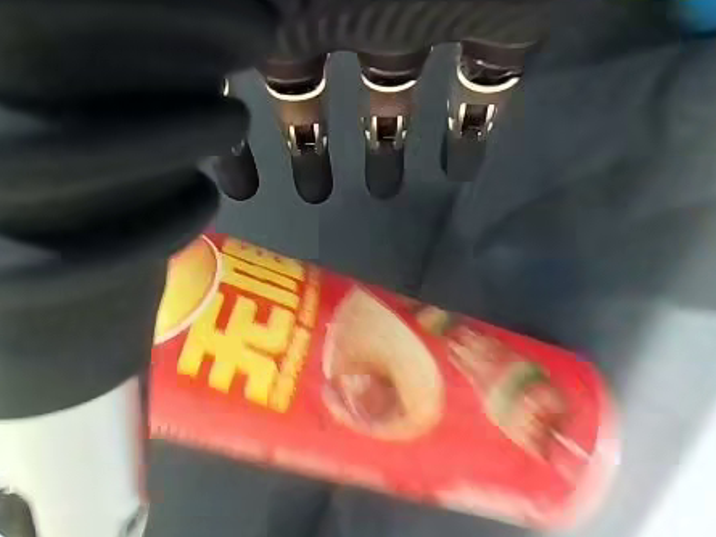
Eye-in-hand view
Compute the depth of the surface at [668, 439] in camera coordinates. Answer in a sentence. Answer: The estimated depth of the surface at [668, 439] from the camera is 149 millimetres.
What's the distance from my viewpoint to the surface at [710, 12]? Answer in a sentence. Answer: The range from the camera to the surface at [710, 12] is 178 millimetres.
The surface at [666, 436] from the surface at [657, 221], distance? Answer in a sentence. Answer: The real-world distance between the surface at [666, 436] and the surface at [657, 221] is approximately 75 millimetres.
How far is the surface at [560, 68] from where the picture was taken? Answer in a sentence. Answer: The camera sees the surface at [560, 68] at a depth of 294 millimetres.
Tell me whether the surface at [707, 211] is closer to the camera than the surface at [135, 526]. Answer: nope
